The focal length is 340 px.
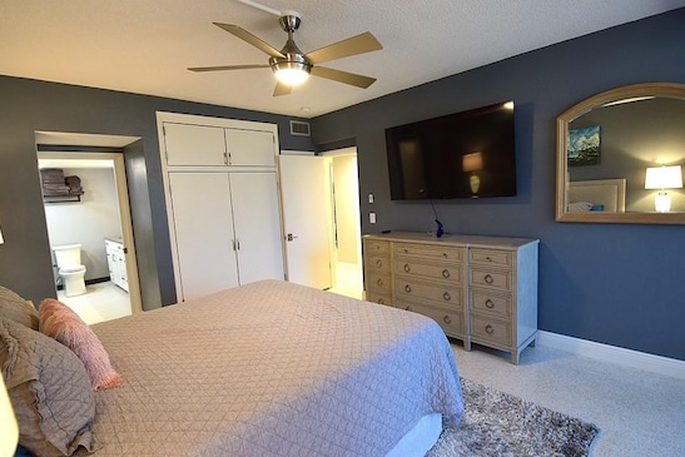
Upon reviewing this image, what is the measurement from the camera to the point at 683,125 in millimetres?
2148

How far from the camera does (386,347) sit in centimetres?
162

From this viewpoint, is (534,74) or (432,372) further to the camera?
(534,74)

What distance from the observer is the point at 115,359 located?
1.68 m

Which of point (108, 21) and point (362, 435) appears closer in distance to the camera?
point (362, 435)

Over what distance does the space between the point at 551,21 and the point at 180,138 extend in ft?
11.6

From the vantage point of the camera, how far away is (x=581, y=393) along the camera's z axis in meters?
2.27

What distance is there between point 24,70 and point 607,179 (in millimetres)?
4591

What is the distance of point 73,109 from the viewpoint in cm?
312

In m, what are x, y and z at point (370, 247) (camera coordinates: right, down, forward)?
(0.31, 0.20, 3.69)

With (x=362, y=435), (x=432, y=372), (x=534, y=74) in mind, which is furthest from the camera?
(x=534, y=74)

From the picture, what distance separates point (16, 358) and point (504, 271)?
2.75 meters

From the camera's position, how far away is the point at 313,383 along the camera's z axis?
1.36m

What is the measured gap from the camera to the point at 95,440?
1138 millimetres

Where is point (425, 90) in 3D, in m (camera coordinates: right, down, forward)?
(0.88, -1.46, 3.49)

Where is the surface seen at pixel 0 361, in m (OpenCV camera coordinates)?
(-1.08, 0.42, 1.14)

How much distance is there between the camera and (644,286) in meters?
2.41

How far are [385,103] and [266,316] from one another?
283cm

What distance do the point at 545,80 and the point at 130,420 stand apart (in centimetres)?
337

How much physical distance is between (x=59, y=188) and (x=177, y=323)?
17.0 feet

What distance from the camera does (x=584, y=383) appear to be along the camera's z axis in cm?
238

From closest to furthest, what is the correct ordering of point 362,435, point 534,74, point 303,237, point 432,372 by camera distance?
point 362,435 → point 432,372 → point 534,74 → point 303,237

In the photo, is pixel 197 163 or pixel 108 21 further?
pixel 197 163
